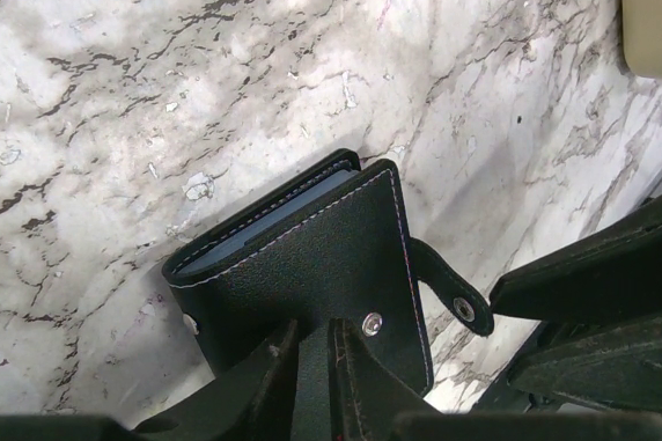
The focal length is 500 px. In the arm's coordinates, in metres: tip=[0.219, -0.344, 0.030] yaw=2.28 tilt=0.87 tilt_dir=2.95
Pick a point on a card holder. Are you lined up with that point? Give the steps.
Card holder: at (304, 255)
Spot straight below the gripper: (303, 324)
Offset right in the picture ≈ 0.001 m
Offset up in the picture ≈ 0.021 m
Picture right, in the arm's axes = (cos(yaw), sin(yaw)) = (cos(2.28), sin(2.28)) = (-0.651, 0.759)
Picture up, in the arm's axes = (-sin(yaw), cos(yaw)) = (-0.759, -0.651)
Move = offset right * picture right + offset up * picture up = 0.001 * (-0.651, 0.759) + 0.021 * (-0.759, -0.651) = (-0.017, -0.013) m
New position = tip + move = (0.219, -0.344) + (-0.017, -0.013) = (0.202, -0.357) m
Length of the move = sqrt((-0.017)^2 + (-0.013)^2) = 0.021 m
Lined up (within 0.02 m)? 0.021 >= 0.02, so no
